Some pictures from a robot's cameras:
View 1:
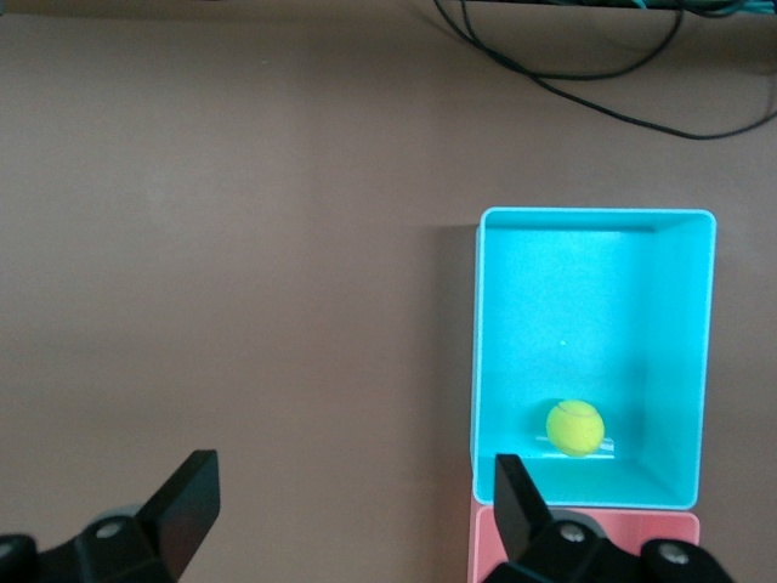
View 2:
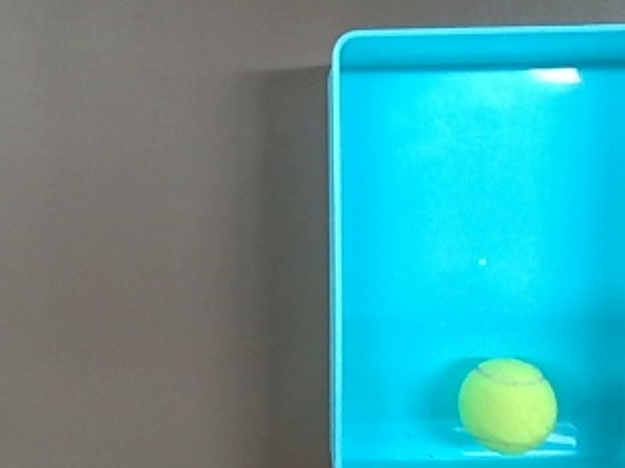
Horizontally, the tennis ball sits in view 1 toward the right.
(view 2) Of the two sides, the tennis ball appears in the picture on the right.
